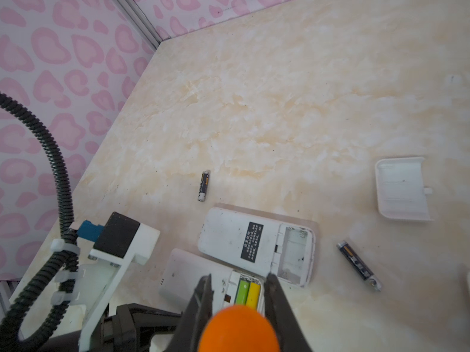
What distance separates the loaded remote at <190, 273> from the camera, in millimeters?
240 mm

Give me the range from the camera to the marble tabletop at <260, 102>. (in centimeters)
31.7 cm

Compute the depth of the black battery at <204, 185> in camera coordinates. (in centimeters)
29.2 cm

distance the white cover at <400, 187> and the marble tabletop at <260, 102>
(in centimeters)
20.9 cm

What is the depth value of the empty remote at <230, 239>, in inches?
9.0 in

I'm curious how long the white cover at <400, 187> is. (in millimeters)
55 mm

